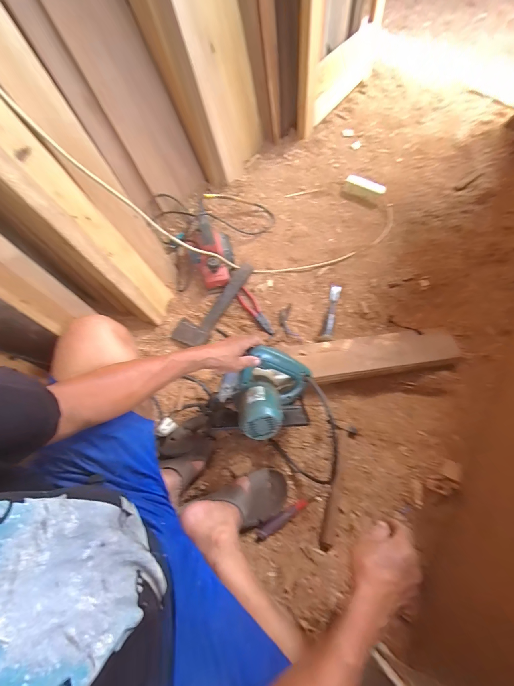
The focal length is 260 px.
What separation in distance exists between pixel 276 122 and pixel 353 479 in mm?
1626

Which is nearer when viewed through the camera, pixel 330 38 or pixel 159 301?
pixel 159 301

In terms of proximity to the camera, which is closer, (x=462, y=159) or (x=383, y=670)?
(x=383, y=670)

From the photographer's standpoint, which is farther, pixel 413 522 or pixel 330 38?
pixel 330 38

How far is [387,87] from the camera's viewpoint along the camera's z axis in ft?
5.409

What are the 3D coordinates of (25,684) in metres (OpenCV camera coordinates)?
(-0.155, 0.228, 0.177)

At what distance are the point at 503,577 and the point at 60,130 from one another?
50.28 inches

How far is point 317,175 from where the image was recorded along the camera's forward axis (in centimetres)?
120.3

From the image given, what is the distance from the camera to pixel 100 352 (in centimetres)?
46.5

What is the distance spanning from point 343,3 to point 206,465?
86.03 inches

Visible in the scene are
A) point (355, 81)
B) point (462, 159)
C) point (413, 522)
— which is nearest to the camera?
point (413, 522)

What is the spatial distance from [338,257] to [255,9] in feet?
4.167

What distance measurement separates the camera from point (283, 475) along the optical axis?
67.5 centimetres

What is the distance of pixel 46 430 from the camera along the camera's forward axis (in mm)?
327

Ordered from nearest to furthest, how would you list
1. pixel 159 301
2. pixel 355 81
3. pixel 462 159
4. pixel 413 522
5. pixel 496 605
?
pixel 496 605 < pixel 413 522 < pixel 159 301 < pixel 462 159 < pixel 355 81

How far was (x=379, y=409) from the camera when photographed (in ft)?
2.483

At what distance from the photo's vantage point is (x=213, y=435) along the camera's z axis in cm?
69.9

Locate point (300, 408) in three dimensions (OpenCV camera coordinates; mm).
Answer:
(114, 175, 701)

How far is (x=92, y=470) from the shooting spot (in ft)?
1.394

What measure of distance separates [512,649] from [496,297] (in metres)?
0.883

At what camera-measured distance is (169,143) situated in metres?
0.932

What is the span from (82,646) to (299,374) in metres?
0.490

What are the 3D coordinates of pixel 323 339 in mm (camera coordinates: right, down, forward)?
(204, -10, 808)
